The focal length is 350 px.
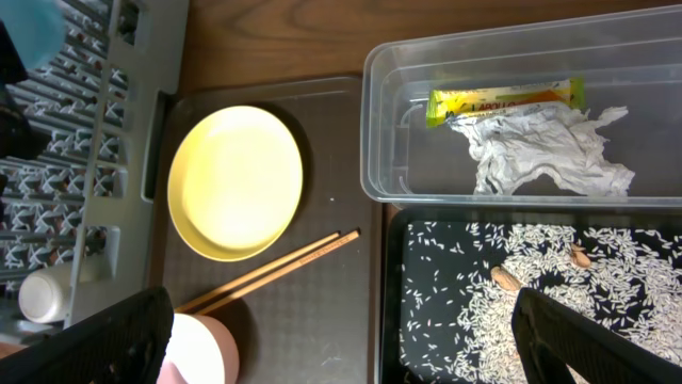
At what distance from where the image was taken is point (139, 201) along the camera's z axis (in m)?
0.43

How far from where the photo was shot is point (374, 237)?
0.36m

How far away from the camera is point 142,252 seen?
1.424 feet

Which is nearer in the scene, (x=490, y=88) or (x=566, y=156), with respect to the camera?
(x=566, y=156)

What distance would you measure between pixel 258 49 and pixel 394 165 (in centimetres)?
24.7

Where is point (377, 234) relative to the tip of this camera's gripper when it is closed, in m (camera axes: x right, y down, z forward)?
(0.042, 0.011, 0.267)

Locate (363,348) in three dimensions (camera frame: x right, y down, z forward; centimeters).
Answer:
(2.7, 16.1, 35.2)

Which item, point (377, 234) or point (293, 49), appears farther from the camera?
point (293, 49)

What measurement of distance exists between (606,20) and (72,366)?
0.34m

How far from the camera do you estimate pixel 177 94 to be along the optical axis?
0.48 m

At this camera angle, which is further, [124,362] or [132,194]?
[132,194]

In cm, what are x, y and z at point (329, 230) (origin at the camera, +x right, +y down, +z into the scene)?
(-0.9, 4.4, 38.2)

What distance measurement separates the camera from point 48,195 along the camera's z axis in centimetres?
50.0

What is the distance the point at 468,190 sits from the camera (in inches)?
13.31

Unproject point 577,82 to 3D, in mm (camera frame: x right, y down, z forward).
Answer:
(214, -96, 306)

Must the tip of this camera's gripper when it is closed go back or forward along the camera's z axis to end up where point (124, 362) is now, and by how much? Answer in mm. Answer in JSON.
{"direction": "back", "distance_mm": 18}

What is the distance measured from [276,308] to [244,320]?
0.04 metres

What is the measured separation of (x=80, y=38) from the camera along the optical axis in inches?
17.78

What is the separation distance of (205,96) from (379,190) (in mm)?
304

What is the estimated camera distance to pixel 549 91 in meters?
0.31

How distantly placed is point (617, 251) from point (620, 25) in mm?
184

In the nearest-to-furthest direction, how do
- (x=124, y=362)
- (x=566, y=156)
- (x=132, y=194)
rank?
1. (x=124, y=362)
2. (x=566, y=156)
3. (x=132, y=194)

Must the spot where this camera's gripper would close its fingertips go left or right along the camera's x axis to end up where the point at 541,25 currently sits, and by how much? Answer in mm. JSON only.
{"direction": "right", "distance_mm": 150}

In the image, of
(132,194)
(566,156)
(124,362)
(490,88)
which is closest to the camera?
(124,362)

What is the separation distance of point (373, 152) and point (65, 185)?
1.571 ft

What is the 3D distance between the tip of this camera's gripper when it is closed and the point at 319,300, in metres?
0.29

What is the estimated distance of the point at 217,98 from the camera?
1.488ft
